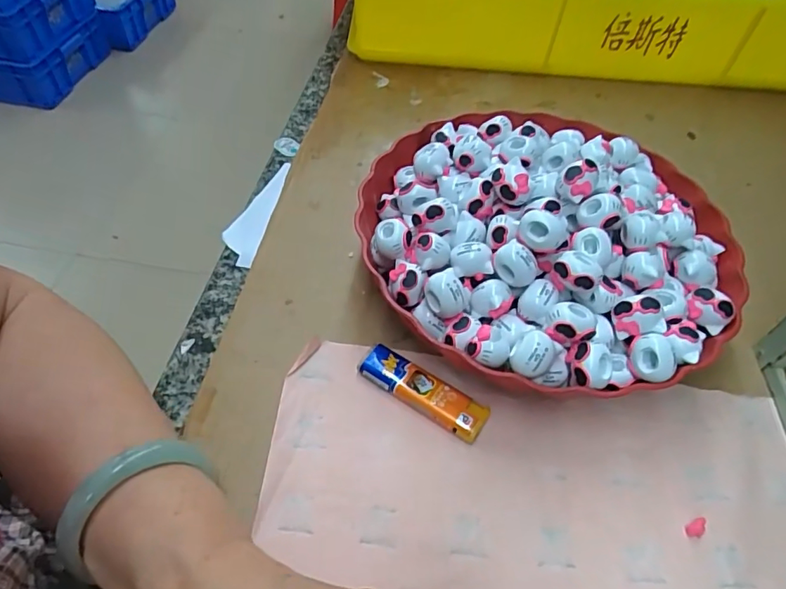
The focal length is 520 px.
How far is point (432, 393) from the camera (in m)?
0.297
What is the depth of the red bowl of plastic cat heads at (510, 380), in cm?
34.0
